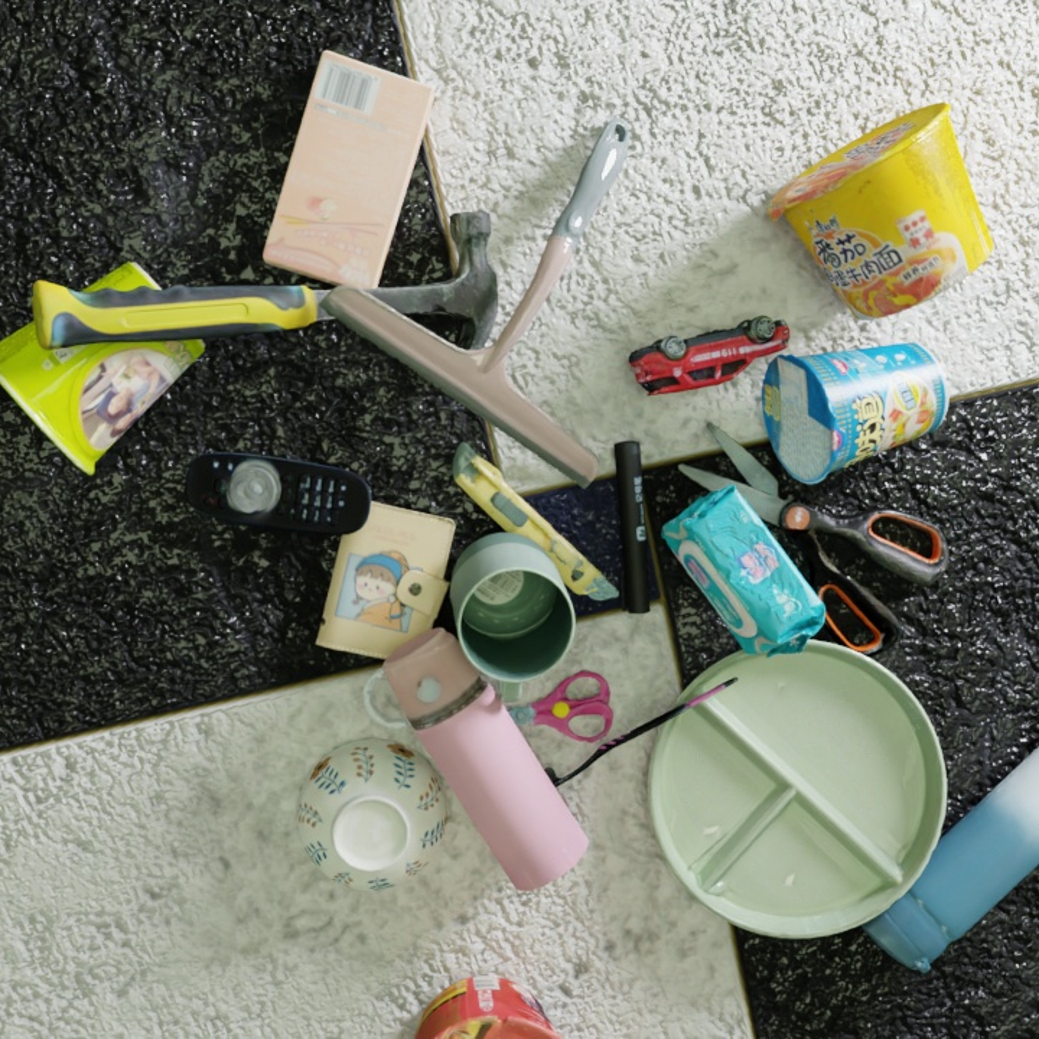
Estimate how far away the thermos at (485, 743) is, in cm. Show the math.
Opposite edges: (409, 642), (560, 878)
True size across the view ≈ 20.6 cm
Size in pixels = √((560 − 409)² + (878 − 642)²) = 280 px
Focal length ≈ 1320 px
Distance from the camera = focal length × true size ÷ size in pixels = 1320 × 20.6 ÷ 280 = 97.1 cm
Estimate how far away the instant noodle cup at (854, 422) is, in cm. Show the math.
Opposite edges: (761, 408), (948, 408)
True size across the view ≈ 13.8 cm
Size in pixels = 948 − 761 = 187 px
Distance from the camera = focal length × true size ÷ size in pixels = 1320 × 13.8 ÷ 187 = 97.4 cm
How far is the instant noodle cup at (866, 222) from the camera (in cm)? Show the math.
Opposite edges: (767, 212), (949, 109)
True size across the view ≈ 15.1 cm
Size in pixels = √((949 − 767)² + (212 − 109)²) = 209 px
Distance from the camera = focal length × true size ÷ size in pixels = 1320 × 15.1 ÷ 209 = 95.4 cm
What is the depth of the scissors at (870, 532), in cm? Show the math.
Opposite edges: (707, 424), (940, 574)
True size across the view ≈ 21.4 cm
Size in pixels = √((940 − 707)² + (574 − 424)²) = 277 px
Distance from the camera = focal length × true size ÷ size in pixels = 1320 × 21.4 ÷ 277 = 102.0 cm
